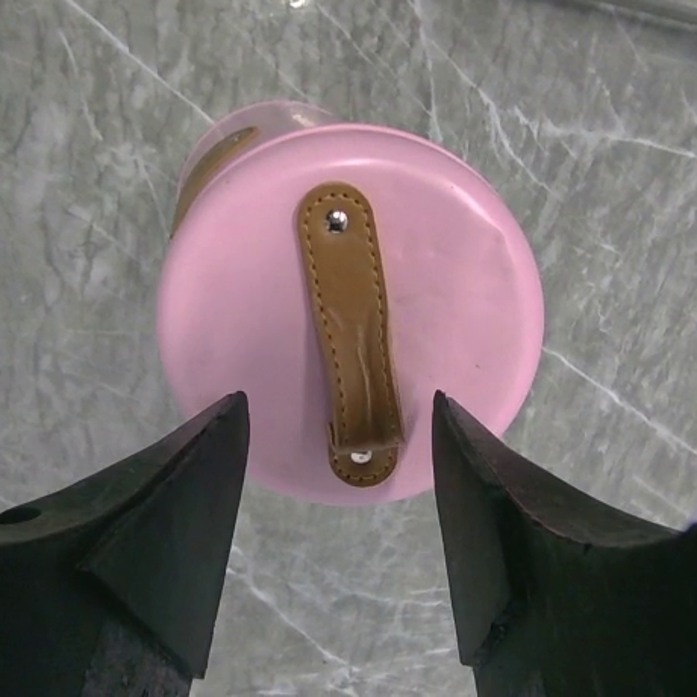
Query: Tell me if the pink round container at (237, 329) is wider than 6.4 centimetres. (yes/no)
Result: yes
